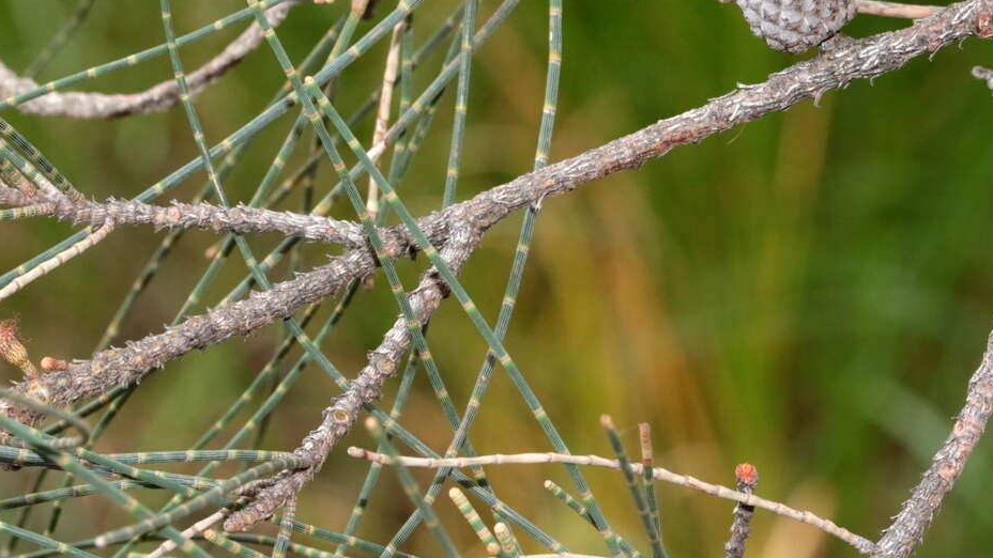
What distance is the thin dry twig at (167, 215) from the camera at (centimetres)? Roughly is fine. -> 19
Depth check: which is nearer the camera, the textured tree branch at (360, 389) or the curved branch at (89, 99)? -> textured tree branch
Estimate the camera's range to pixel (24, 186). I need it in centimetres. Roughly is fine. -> 19
